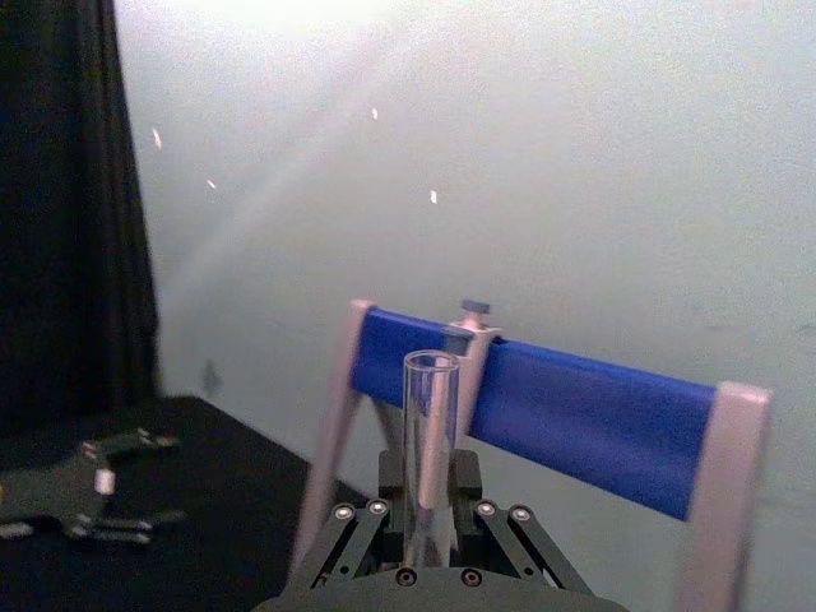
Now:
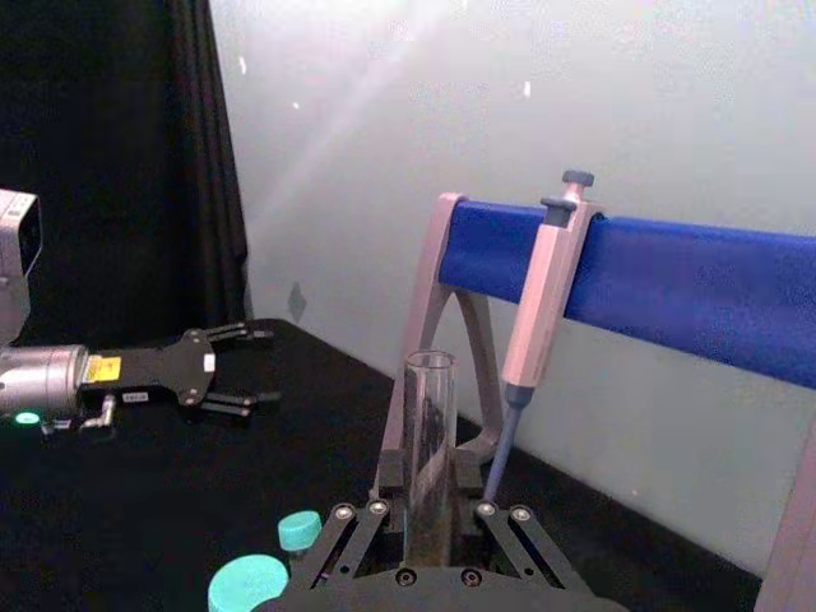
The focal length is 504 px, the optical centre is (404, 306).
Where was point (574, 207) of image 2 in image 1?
[472, 336]
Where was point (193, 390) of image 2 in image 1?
[84, 518]
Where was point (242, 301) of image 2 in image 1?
[152, 377]
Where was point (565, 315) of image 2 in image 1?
[469, 434]
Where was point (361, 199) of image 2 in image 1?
[277, 282]
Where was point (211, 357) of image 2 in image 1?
[106, 475]
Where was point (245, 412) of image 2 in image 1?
[145, 538]
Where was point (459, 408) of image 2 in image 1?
hidden
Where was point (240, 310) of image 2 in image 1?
[149, 386]
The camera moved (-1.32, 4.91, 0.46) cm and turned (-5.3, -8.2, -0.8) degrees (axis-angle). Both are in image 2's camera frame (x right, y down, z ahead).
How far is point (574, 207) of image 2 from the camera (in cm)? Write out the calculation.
In image 1: (472, 336)
Lens distortion: small
With the camera's turn undone = (472, 336) rotated by (5.3, 8.2, 0.8) degrees = (547, 291)
Shift in y = 291 - 207 = 84 px
Pixels from centre = 291 - 306 = -15 px
Depth = (focal length * move down - pixels from centre * move ahead) / shift = (504 * 4.91 - (-15) * 0.46) / 84 = (2474.64 - (-6.9)) / 84 = 2481.54 / 84 = 29.5 cm
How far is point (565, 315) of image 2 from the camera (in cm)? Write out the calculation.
In image 1: (469, 434)
Lens distortion: small
With the camera's turn undone = (469, 434) rotated by (5.3, 8.2, 0.8) degrees = (541, 390)
Shift in y = 390 - 315 = 75 px
Pixels from centre = 390 - 306 = 84 px
Depth = (focal length * move down - pixels from centre * move ahead) / shift = (504 * 4.91 - 84 * 0.46) / 75 = (2474.64 - 38.64) / 75 = 2436 / 75 = 32.5 cm
